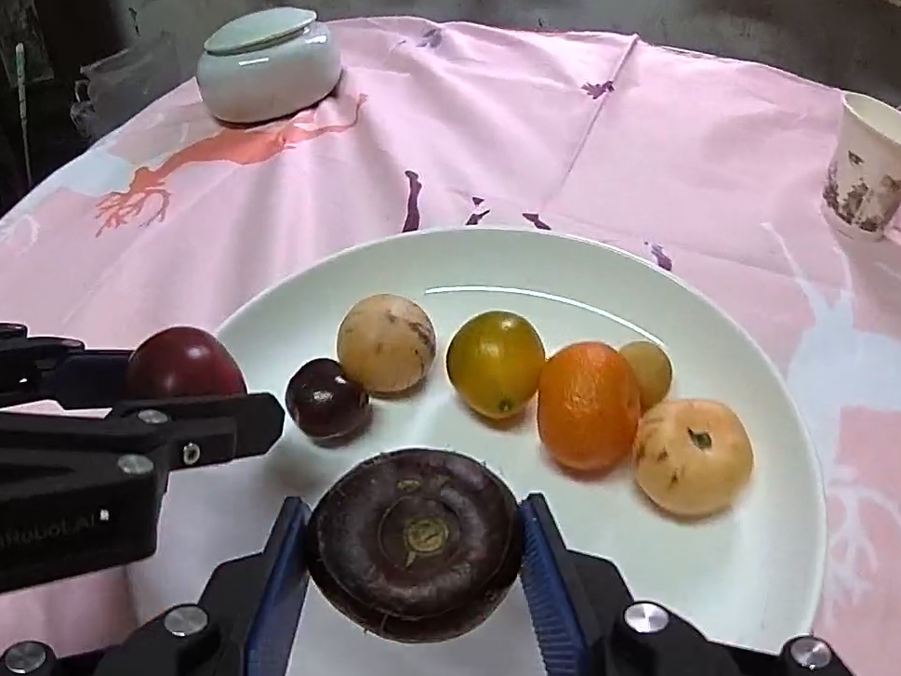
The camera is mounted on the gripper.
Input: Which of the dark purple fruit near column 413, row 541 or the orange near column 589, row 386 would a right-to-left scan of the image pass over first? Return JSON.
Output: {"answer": "the orange"}
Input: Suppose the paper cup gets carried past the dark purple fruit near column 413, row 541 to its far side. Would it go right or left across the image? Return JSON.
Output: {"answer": "left"}
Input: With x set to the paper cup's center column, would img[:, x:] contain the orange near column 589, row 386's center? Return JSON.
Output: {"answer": "no"}
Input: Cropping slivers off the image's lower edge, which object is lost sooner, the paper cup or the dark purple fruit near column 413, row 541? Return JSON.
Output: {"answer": "the dark purple fruit"}
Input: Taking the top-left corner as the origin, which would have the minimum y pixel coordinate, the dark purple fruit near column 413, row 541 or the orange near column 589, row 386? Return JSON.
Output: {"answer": "the orange"}
